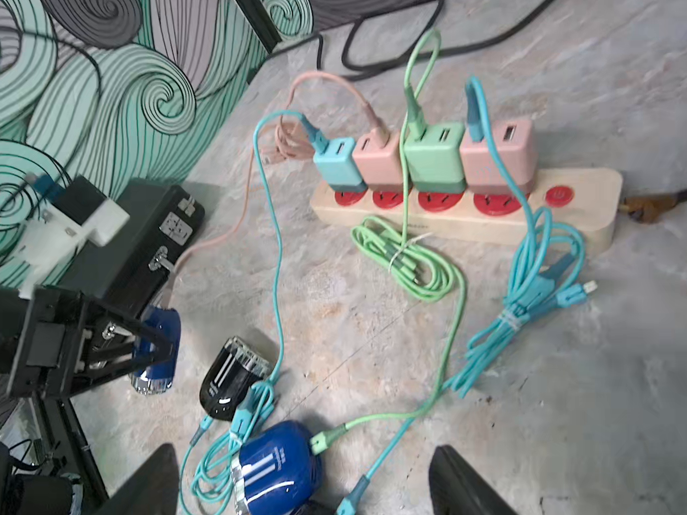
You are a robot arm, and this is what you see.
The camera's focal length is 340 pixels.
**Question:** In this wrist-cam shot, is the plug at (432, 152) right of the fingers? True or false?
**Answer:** True.

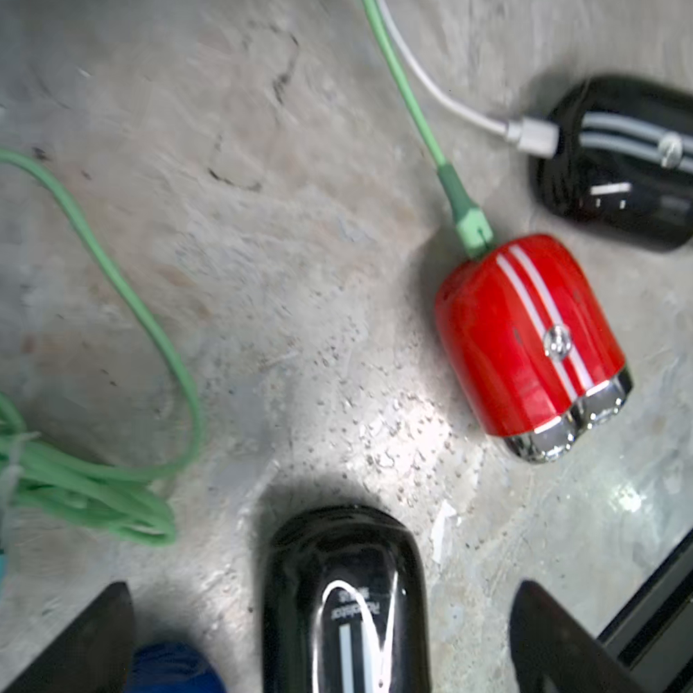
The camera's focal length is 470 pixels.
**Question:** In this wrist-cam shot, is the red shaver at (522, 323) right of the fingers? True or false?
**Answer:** True.

